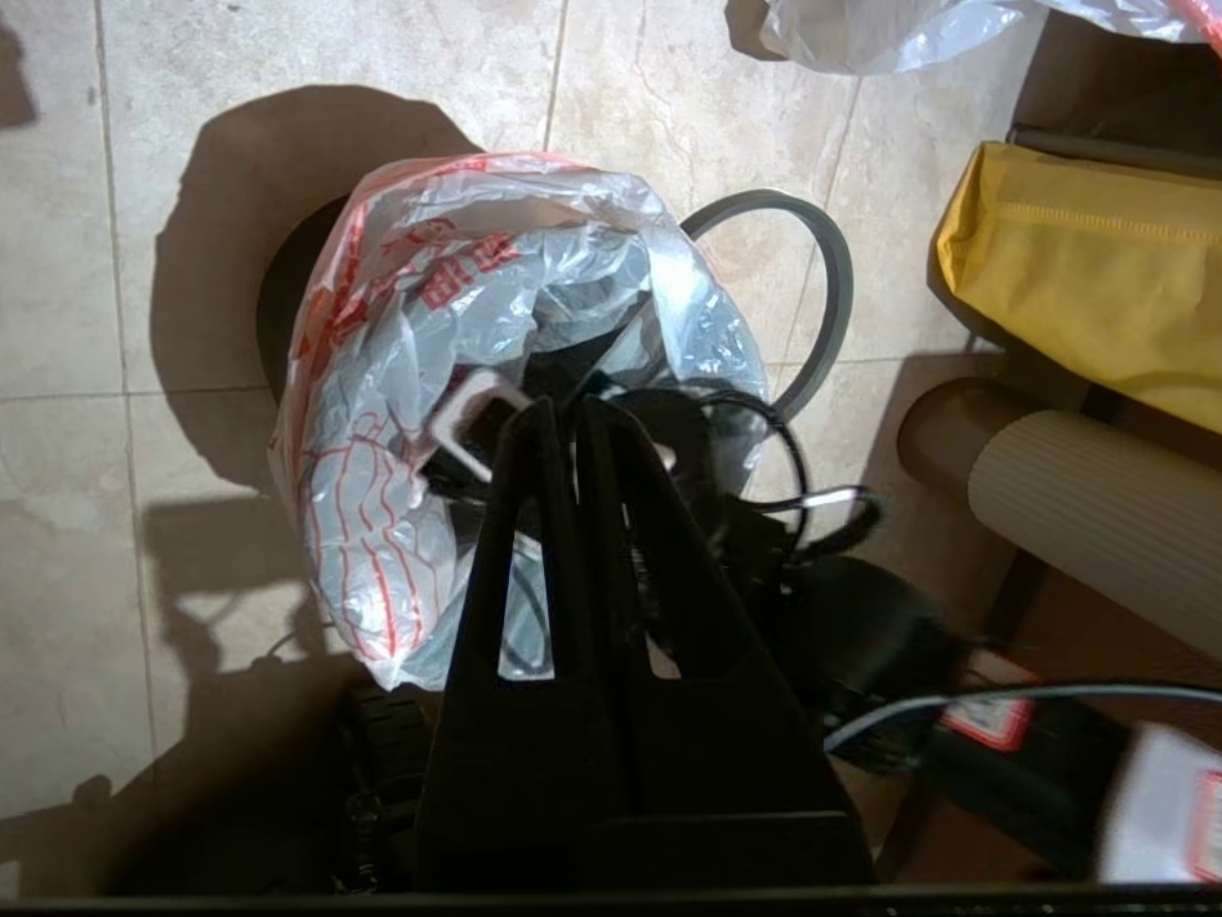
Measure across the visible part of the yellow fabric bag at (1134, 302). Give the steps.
True size ≈ 19.4 cm
Edge pixels: (1119, 392), (1156, 172)
Size in pixels = √((1156 − 1119)² + (392 − 172)²) = 223 px
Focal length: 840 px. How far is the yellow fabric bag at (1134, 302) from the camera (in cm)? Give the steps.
Distance = focal length × true size / size in pixels = 840 × 19.4 / 223 = 73.1 cm
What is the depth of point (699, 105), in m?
0.668
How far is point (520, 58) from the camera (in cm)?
59.6
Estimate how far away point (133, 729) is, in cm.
71.6
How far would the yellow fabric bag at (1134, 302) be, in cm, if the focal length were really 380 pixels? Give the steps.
Distance = focal length × true size / size in pixels = 380 × 19.4 / 223 = 33.1 cm
